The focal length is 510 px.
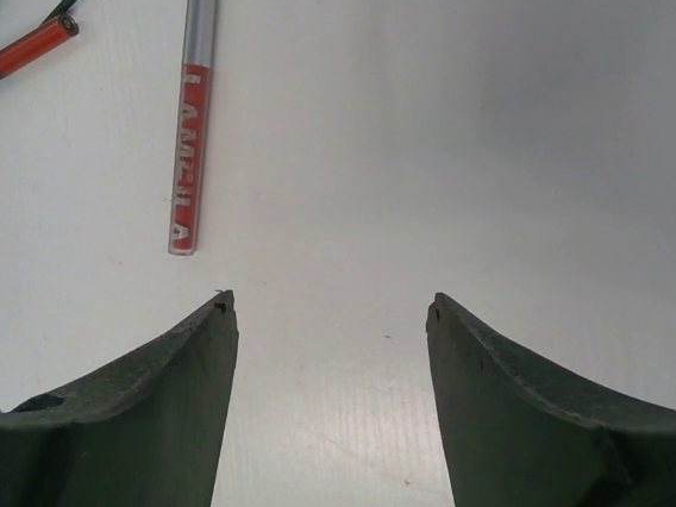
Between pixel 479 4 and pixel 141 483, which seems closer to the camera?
pixel 141 483

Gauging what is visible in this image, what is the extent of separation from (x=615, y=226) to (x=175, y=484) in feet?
0.536

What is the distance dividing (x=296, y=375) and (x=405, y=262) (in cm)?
7.8

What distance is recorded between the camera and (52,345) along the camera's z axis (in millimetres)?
327

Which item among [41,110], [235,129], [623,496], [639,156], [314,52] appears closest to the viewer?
[623,496]

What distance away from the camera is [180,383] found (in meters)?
0.093

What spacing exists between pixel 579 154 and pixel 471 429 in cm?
12.3

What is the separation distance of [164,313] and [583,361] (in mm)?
207

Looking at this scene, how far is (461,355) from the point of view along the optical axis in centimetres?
11.0

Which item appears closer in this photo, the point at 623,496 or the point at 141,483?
the point at 623,496

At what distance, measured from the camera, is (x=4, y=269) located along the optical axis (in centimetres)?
34.3

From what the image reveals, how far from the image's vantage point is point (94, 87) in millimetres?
289

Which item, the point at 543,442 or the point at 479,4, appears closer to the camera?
the point at 543,442

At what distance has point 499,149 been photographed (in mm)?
195

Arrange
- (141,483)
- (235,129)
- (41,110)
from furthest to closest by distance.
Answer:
(41,110)
(235,129)
(141,483)

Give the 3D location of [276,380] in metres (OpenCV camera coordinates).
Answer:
(-0.030, 0.062, 0.252)

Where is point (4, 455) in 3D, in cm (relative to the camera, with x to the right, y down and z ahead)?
(-2.9, 1.8, 4.5)

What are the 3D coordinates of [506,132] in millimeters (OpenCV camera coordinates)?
(64, -46, 194)

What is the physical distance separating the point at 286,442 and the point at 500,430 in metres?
0.187

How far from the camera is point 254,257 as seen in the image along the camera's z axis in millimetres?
251

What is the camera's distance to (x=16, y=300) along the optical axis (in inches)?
13.38

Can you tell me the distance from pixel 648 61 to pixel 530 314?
3.83 inches

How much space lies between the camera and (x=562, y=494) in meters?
0.063
